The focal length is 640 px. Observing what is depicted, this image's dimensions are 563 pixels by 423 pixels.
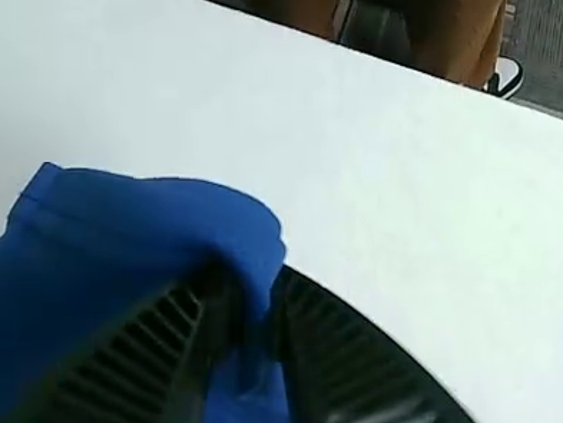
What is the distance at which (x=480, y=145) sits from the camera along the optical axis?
36.7 centimetres

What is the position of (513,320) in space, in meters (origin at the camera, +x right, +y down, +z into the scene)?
(0.116, 0.054, 0.325)

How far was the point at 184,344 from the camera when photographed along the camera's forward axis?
0.11 metres

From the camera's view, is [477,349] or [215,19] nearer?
[477,349]

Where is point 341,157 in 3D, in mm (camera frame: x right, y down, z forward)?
(33, -30, 355)

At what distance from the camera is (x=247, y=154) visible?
35.0 cm

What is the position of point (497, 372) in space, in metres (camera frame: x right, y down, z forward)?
(0.104, 0.077, 0.313)

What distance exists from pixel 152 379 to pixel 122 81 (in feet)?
0.95

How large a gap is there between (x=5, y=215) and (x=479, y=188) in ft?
0.81

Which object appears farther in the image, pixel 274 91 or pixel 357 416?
pixel 274 91

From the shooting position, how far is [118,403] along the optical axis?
9.2 cm

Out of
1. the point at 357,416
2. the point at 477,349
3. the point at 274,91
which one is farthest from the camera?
the point at 274,91

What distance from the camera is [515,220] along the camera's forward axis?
0.35 metres

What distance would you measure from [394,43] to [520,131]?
1.20 meters

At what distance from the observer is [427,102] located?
1.238 ft

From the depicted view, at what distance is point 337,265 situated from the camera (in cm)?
32.7

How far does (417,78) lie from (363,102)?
0.131 ft

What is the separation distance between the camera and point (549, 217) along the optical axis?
35.2cm

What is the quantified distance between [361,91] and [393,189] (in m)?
0.07

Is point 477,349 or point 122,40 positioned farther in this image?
point 122,40

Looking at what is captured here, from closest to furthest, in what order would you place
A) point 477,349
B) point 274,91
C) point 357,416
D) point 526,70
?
point 357,416 → point 477,349 → point 274,91 → point 526,70

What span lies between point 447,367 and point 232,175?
0.474 ft

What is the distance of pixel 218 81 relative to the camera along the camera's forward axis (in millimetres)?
368
